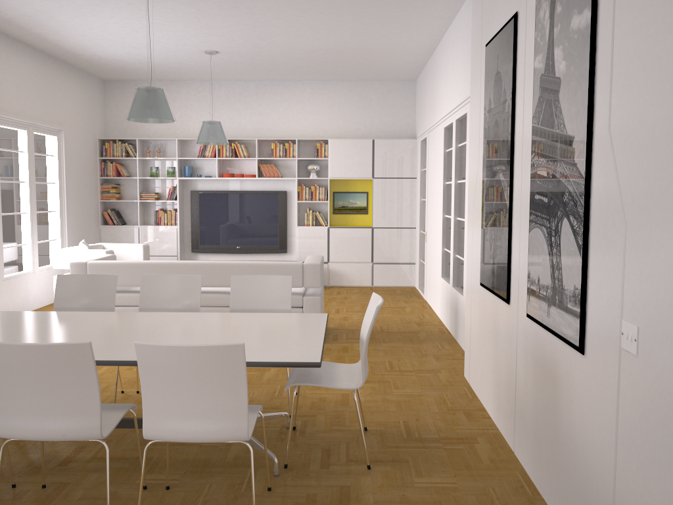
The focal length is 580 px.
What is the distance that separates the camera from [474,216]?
184 inches

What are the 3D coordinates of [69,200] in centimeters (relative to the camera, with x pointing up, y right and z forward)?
(59, -403, 879)

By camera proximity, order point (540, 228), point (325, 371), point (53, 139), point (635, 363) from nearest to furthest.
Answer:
point (635, 363) < point (540, 228) < point (325, 371) < point (53, 139)

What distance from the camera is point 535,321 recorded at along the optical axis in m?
3.11

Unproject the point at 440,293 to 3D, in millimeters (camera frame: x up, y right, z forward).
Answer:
(-668, 1306, 7307)

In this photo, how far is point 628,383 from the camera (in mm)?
2109

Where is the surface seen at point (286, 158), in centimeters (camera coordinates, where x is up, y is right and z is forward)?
(137, -84, 974)

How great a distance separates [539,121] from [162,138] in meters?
8.24

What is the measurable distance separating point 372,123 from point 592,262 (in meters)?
7.90

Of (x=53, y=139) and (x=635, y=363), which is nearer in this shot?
(x=635, y=363)

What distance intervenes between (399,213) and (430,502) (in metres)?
7.05

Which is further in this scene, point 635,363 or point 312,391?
point 312,391

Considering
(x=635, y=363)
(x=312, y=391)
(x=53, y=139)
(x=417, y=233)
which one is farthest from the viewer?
(x=417, y=233)

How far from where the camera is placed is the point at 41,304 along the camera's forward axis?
7989mm

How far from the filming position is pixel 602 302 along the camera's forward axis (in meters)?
2.33

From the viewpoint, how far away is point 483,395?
4.33 m

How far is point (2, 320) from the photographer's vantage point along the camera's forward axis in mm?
3842

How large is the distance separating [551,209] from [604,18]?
91cm

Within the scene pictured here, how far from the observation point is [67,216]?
8725 millimetres

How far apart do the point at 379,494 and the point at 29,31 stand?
677 centimetres

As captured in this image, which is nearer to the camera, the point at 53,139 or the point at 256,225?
the point at 53,139

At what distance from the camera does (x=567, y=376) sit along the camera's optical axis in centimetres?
269

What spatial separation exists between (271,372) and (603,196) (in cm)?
350
